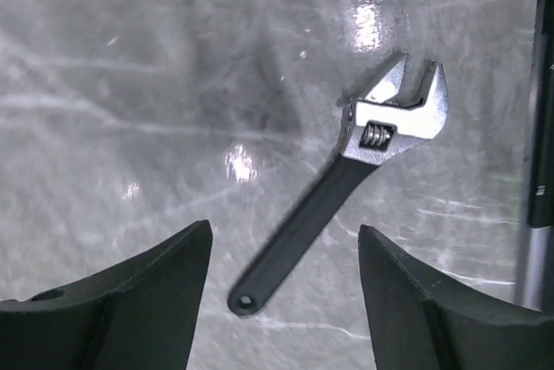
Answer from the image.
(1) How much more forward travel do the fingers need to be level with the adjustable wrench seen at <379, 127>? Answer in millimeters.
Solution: It's 65 mm.
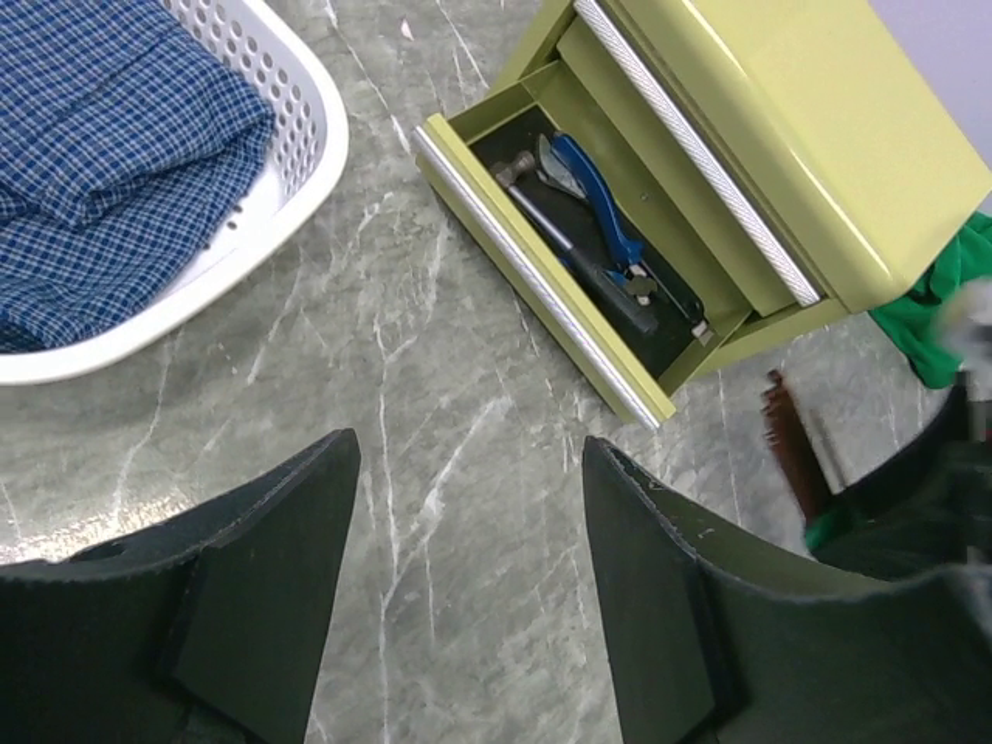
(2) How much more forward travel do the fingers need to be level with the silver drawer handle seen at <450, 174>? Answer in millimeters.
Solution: It's 255 mm.
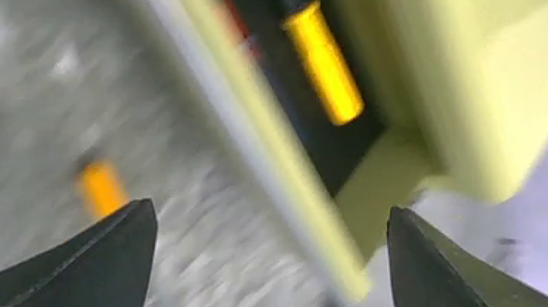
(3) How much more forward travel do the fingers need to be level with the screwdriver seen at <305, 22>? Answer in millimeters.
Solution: It's 193 mm.
